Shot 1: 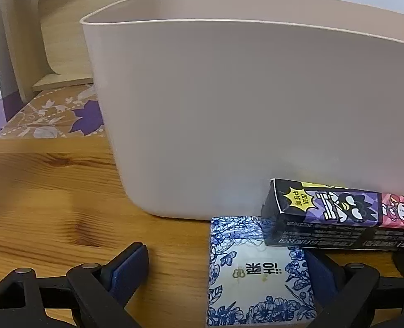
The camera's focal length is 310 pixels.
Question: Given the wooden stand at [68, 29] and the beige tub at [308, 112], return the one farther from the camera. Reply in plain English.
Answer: Probably the wooden stand.

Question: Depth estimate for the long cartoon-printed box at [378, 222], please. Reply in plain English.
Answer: Its depth is about 12.8 centimeters.

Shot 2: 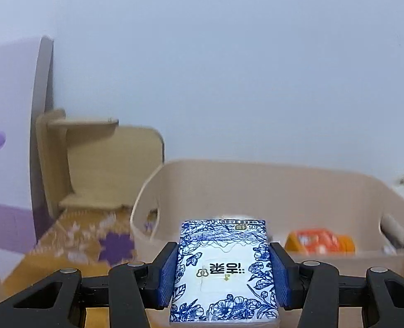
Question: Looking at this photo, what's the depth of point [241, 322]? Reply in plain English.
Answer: Roughly 10.0 centimeters.

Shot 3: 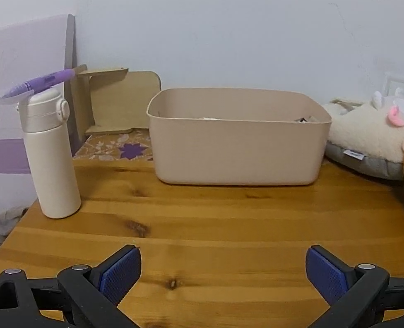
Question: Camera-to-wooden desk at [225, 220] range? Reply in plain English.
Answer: It's 42.6 centimeters away.

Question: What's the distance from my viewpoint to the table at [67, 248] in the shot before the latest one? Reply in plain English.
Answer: 40.0 centimeters or so.

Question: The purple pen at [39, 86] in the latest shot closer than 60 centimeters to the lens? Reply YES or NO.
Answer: YES

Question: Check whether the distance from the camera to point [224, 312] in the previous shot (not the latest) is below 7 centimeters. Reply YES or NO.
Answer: NO

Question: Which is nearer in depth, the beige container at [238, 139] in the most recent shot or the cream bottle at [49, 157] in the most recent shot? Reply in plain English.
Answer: That's the cream bottle.

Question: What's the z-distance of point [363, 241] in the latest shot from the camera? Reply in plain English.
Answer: 37.3 centimeters or so.

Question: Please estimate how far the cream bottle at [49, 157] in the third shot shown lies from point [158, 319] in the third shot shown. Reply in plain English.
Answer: Around 24.8 centimeters.

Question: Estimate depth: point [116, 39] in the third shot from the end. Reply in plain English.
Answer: Estimated at 11.4 centimeters.

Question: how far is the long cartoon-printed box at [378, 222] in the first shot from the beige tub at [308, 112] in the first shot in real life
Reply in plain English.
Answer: 6.4 centimeters or so.

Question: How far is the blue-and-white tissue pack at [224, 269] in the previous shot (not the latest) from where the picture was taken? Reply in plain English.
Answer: It's roughly 12.4 centimeters from the lens.

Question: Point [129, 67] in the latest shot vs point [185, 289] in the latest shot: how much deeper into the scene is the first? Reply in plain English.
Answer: Just about 40.3 centimeters.

